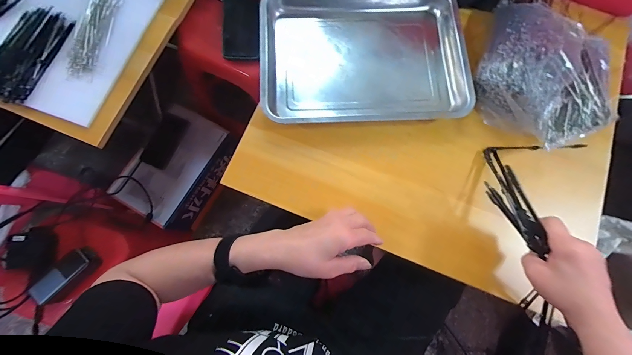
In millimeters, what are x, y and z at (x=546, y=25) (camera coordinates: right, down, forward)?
(371, -246, 452)

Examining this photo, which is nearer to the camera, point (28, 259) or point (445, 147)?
point (445, 147)

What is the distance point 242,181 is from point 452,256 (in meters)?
0.351

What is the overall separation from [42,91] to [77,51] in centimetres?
9.9

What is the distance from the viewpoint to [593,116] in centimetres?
42.6

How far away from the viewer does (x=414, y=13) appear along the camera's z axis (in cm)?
52.8

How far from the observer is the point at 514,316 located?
2.899 ft

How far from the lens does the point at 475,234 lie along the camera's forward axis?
44.2cm

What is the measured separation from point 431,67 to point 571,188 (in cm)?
30.2

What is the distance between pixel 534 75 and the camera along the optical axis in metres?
0.414

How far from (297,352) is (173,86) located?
0.767 metres

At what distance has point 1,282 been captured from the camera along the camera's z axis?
634mm

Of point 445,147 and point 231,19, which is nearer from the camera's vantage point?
point 445,147

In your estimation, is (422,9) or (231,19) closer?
(422,9)

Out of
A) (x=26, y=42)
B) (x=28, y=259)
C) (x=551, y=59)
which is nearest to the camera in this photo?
(x=551, y=59)

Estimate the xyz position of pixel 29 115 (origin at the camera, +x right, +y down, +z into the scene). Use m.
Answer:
(-0.517, -0.112, 0.505)

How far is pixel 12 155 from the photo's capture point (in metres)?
0.618

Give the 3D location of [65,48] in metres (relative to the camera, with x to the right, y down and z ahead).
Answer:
(-0.464, -0.240, 0.519)

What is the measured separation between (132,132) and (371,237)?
0.917m

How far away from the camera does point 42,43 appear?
0.513 metres

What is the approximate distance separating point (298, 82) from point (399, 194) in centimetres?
25.8

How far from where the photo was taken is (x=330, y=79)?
503 mm

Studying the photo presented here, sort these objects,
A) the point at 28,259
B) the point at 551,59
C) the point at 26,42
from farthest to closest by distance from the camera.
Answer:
the point at 28,259
the point at 26,42
the point at 551,59
